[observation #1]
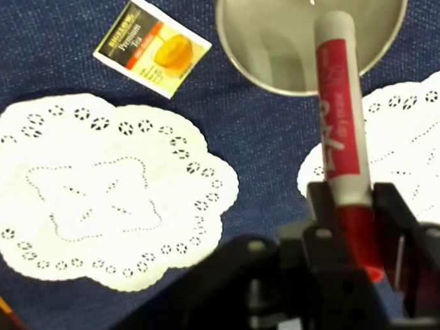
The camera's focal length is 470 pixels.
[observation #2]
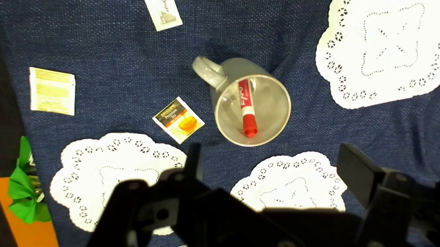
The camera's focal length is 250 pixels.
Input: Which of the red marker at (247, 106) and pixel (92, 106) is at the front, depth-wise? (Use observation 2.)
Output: Between the red marker at (247, 106) and pixel (92, 106), the lens is nearest to the red marker at (247, 106).
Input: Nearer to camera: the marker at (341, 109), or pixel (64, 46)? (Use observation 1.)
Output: Between pixel (64, 46) and the marker at (341, 109), the nearer to the camera turns out to be the marker at (341, 109).
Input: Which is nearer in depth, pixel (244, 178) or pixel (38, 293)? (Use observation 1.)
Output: Of pixel (244, 178) and pixel (38, 293), nearest the camera position is pixel (244, 178).
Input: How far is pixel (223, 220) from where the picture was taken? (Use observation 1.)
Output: In camera coordinates, pixel (223, 220) has a depth of 18.5 inches.
